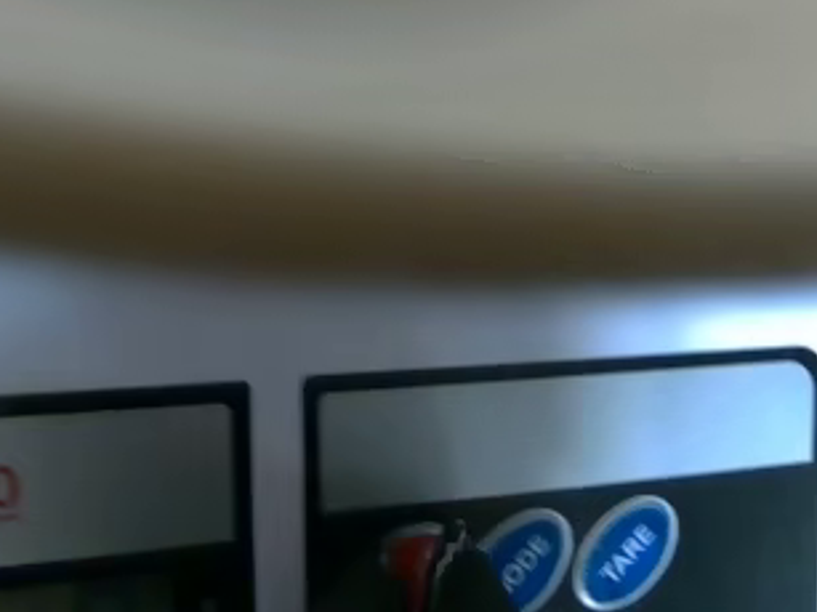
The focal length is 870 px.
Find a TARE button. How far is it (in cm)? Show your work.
Pixel: (629, 546)
Edges: (585, 604), (667, 503)
Size in pixels = sqrt((667 - 585)**2 + (604 - 503)**2) = 130 px
Actual size ~ 1.6 cm
Distance = focal length * actual size / size in pixels = 870 * 1.6 / 130 = 10.7 cm
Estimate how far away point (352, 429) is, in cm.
9.5
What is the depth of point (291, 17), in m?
0.114
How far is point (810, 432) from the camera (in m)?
0.111
